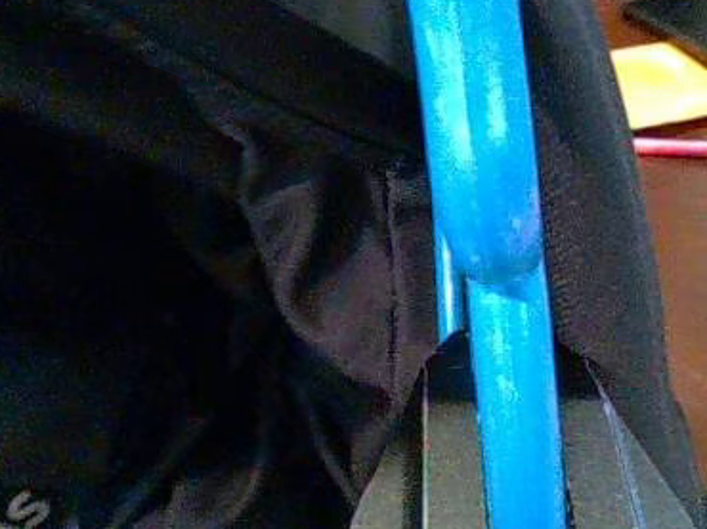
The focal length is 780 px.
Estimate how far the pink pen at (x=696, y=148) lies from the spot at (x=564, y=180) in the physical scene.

44.4 cm

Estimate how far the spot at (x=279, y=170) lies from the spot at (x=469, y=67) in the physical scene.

7.3 cm

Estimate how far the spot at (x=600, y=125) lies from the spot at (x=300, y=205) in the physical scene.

5.6 cm

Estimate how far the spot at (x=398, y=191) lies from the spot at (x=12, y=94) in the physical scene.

5.7 cm

